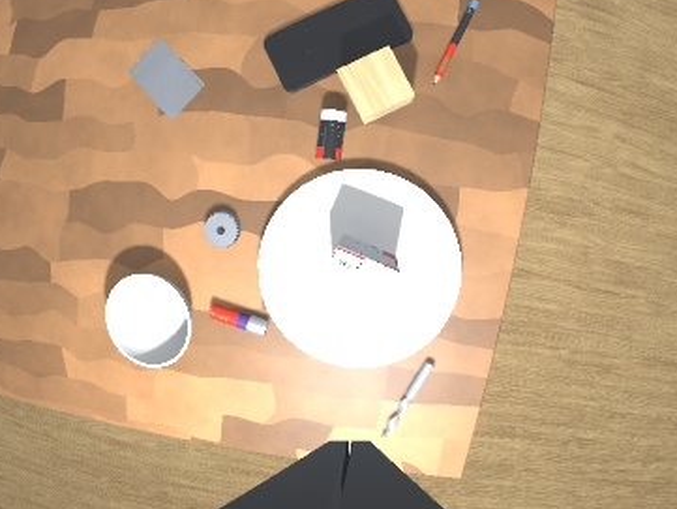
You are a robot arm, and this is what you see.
**Question:** The bowl at (149, 320) vs the phone at (336, 38), which is nearer the lens?
**Answer:** The phone.

**Question:** How much distance separates the camera from the battery at (330, 134)? (Unit: millimeters) No need to be exact.
**Answer:** 469 mm.

**Question:** Give me the direct distance from the surface at (186, 149) to the gear at (216, 233). (Unit: millimeters) No need to be exact.
**Answer:** 101 mm.

